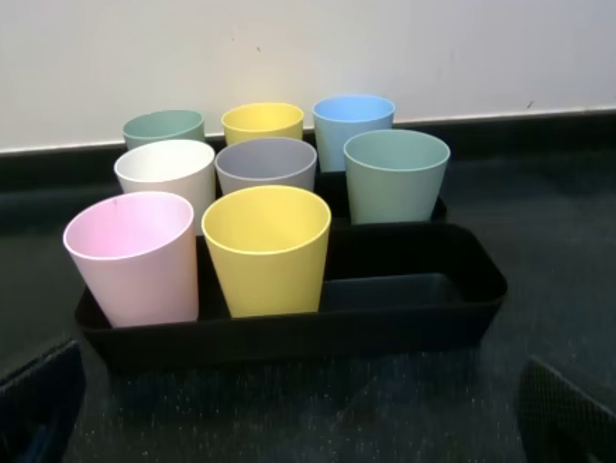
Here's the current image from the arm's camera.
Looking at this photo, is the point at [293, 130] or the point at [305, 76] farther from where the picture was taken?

point at [305, 76]

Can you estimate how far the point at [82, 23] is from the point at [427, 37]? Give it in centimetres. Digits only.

33.4

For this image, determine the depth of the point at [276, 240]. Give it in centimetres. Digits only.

29.9

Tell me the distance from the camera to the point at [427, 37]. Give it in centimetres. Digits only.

44.7

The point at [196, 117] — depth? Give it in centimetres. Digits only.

41.8

